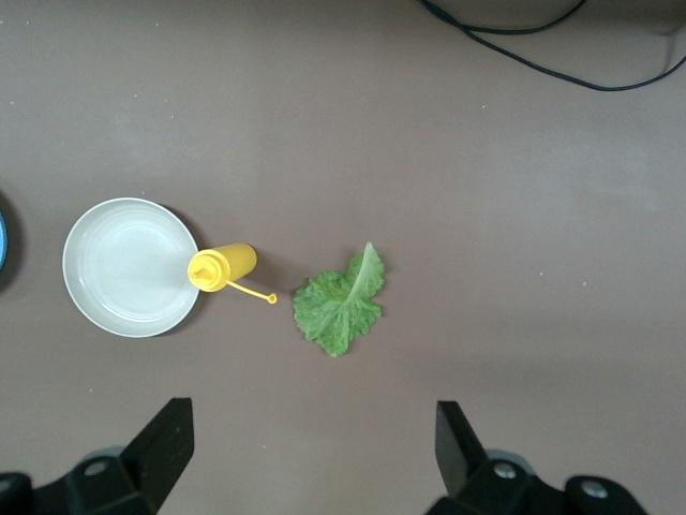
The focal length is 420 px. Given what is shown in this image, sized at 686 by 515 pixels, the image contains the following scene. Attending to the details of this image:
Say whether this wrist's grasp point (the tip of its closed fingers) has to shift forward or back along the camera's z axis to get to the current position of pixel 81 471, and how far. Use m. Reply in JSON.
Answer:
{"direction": "back", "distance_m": 0.060}

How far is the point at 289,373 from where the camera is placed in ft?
2.035

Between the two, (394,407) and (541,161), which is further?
(394,407)

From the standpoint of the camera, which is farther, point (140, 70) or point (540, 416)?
point (540, 416)

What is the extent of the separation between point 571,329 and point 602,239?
137 millimetres

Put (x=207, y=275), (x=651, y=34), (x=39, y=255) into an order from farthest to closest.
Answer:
(x=39, y=255) > (x=651, y=34) > (x=207, y=275)

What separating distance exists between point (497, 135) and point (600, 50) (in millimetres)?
176

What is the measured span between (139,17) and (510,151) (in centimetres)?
54.5

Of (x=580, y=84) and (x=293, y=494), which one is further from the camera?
(x=293, y=494)

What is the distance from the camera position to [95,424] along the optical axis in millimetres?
634

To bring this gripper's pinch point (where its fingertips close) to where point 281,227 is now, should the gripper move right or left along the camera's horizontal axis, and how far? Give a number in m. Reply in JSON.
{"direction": "left", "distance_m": 0.081}

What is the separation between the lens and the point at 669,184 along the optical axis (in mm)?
577

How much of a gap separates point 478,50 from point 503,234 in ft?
0.833

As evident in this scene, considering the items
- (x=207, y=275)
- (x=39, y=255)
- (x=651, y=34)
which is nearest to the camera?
(x=207, y=275)

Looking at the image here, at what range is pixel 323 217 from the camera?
1.943 ft

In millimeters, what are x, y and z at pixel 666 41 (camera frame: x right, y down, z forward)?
(432, -294, 556)

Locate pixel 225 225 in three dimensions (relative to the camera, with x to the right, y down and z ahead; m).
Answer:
(-0.172, -0.048, 0.596)

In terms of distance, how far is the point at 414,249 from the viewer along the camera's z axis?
1.953 feet

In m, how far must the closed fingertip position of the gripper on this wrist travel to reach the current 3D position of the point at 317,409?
0.492

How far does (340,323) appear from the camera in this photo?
1.955 feet

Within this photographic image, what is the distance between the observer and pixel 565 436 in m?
0.623

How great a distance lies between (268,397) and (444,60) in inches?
21.46

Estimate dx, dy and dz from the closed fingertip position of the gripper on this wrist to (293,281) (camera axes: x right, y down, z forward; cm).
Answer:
(-6.5, -2.7, 44.0)

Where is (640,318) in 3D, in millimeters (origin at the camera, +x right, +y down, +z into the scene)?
(431, 86, 600)

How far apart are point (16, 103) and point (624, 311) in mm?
921

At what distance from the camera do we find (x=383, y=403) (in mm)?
623

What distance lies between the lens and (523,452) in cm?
62.7
